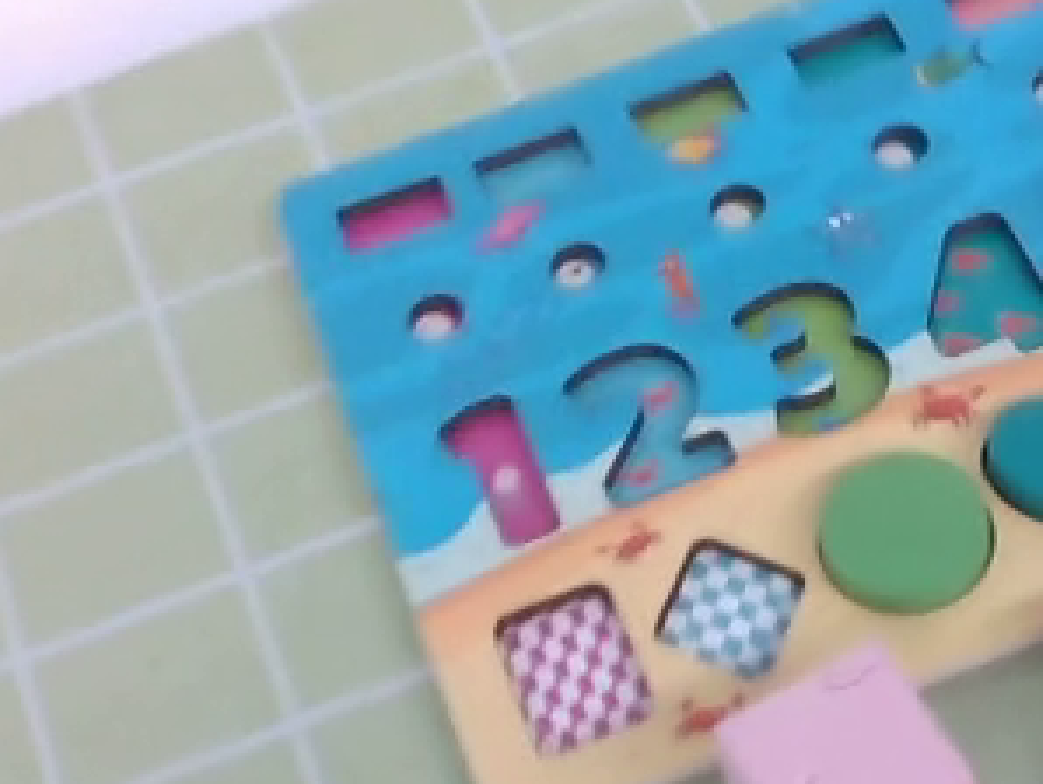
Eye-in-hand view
Placing a thin print of this photo face down on a lightbox and looking down through the paper, which side would the green circle appear on: right or left? Left
Would it be wrong to say the green circle is in the right half of the picture? No
